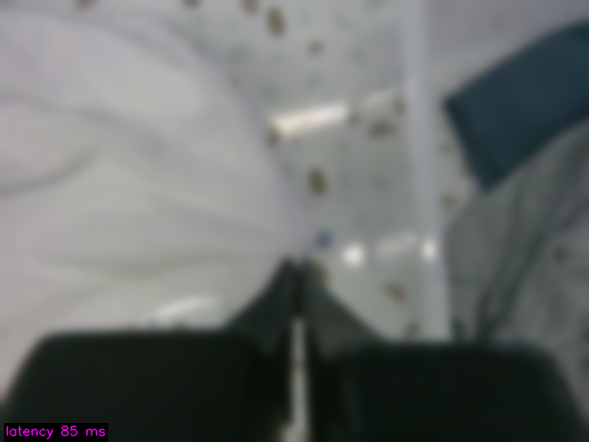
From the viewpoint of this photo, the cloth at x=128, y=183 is 267 mm away.
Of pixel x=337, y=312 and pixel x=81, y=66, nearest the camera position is pixel x=337, y=312.
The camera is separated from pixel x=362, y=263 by 289 mm.
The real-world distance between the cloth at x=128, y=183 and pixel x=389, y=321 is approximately 231 mm.
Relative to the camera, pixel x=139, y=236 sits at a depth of 272 mm.
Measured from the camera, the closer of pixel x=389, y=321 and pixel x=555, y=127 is pixel x=555, y=127.
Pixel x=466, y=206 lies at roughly 276 mm from the camera.
